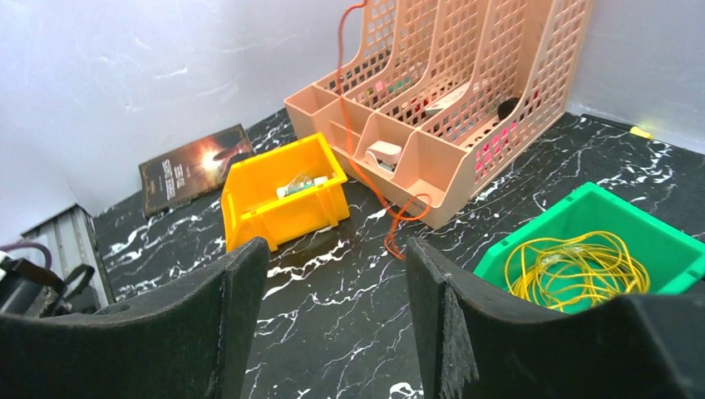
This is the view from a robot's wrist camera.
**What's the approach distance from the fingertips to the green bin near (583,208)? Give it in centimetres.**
14.8

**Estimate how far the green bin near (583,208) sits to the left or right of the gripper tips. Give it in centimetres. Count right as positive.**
24.8

